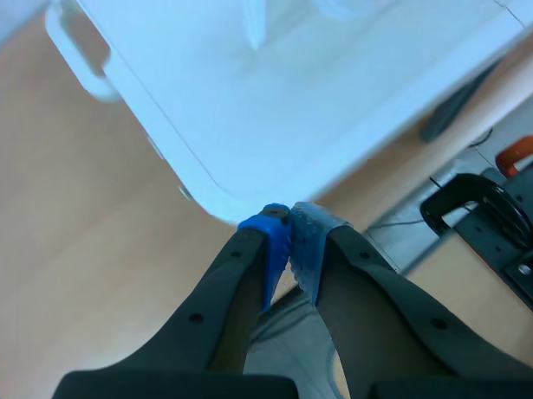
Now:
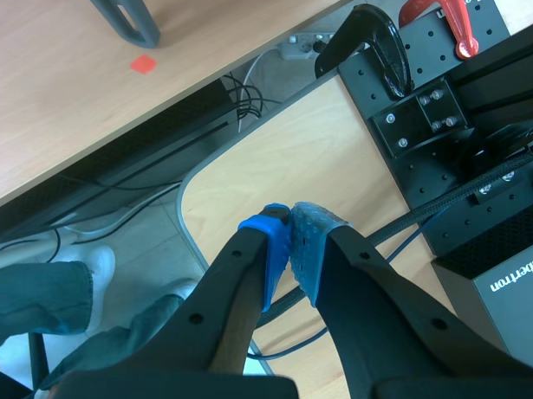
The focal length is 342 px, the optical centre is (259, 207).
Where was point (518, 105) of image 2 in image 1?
out of view
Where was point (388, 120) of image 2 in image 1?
[523, 271]
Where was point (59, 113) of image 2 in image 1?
hidden
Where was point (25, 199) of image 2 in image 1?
hidden
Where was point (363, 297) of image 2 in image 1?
on the gripper
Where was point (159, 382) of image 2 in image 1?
on the gripper
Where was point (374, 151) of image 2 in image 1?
[515, 300]
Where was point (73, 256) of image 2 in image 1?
hidden
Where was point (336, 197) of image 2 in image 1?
hidden
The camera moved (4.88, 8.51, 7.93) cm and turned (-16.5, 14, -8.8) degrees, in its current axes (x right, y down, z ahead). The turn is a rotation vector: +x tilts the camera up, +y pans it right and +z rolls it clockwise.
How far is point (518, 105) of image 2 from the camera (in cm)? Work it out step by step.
In image 1: out of view, so can't triangulate
Estimated depth ~ 26.7 cm
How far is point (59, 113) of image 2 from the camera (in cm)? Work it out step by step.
In image 1: hidden, so can't triangulate
Estimated depth ~ 39.0 cm
